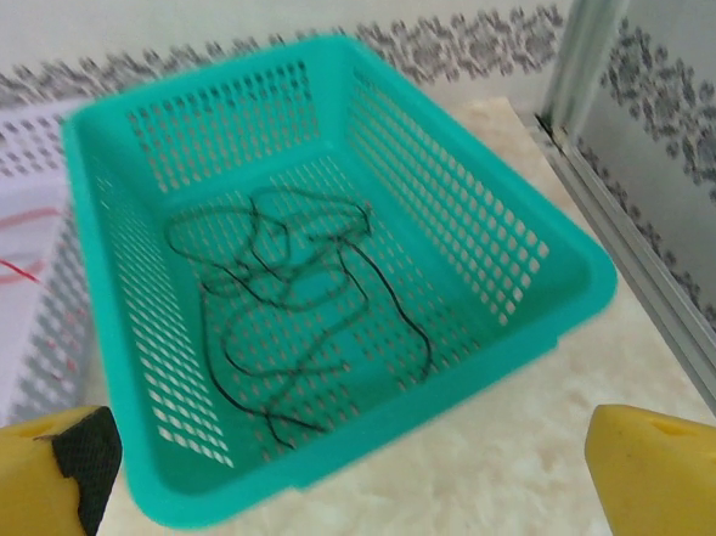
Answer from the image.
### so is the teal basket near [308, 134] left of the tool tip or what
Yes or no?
yes

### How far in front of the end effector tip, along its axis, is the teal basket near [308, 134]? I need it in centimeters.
approximately 41.9 centimeters

